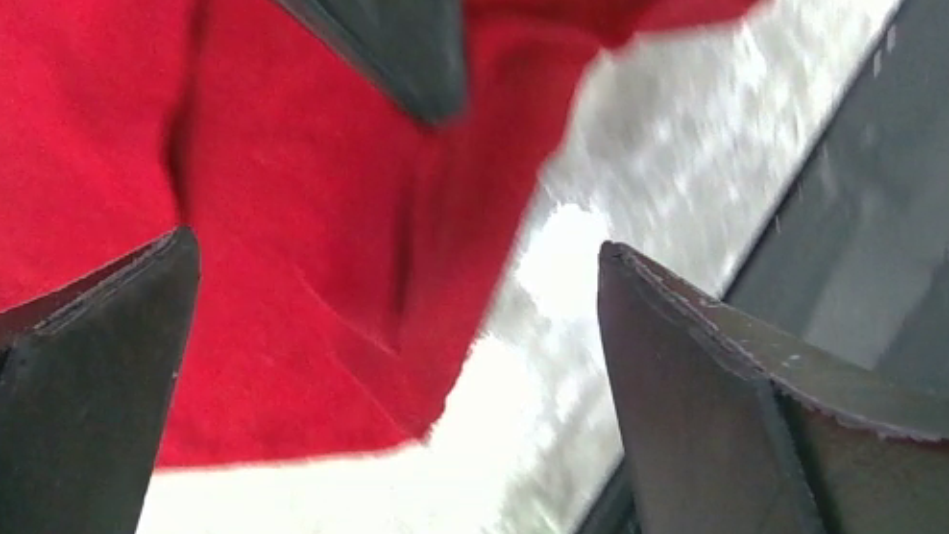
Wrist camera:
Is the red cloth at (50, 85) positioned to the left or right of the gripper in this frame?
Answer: Left.
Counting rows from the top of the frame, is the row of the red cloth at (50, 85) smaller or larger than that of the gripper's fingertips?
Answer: Smaller.
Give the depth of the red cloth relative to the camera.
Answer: 29.9 cm.
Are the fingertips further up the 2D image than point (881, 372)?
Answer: Yes.
